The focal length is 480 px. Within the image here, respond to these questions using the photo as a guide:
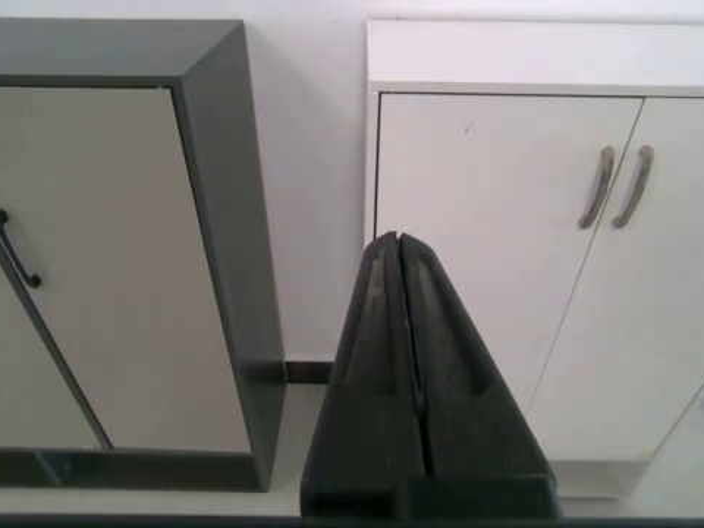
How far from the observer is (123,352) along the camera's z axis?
692 mm

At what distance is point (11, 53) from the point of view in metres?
0.527

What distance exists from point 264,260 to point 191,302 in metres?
0.247

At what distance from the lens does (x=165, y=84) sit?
0.468 m

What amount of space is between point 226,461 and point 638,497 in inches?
32.54

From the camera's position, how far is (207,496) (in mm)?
933

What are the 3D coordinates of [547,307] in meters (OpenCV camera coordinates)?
(0.256, 0.057, 0.618)

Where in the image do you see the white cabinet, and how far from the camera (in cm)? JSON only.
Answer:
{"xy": [596, 233], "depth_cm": 55.0}

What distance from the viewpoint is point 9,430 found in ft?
2.680

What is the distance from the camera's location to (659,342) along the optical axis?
657mm

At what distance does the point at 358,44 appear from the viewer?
2.303 feet

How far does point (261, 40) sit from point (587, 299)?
581mm

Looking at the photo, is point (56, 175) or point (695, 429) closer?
point (56, 175)

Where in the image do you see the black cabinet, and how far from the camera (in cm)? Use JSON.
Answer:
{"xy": [82, 220], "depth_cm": 55.8}

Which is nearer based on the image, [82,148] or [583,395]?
[82,148]

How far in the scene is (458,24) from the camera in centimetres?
64.7

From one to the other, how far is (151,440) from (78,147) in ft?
1.776

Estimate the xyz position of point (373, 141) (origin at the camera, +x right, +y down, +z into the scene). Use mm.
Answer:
(22, -123, 485)

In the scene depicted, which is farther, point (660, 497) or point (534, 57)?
point (660, 497)
